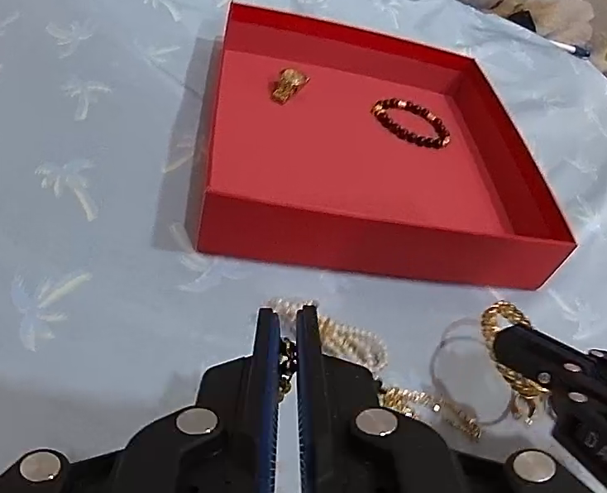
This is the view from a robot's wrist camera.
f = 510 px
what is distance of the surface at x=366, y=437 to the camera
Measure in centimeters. 7.8 centimeters
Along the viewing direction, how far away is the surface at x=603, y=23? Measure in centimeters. 61.3 centimeters
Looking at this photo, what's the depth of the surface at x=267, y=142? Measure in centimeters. 36.3 centimeters
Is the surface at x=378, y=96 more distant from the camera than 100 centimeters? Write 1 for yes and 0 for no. 0
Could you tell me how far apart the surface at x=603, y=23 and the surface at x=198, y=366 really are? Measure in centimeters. 73.3 centimeters
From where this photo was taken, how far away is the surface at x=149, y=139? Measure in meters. 0.331 meters
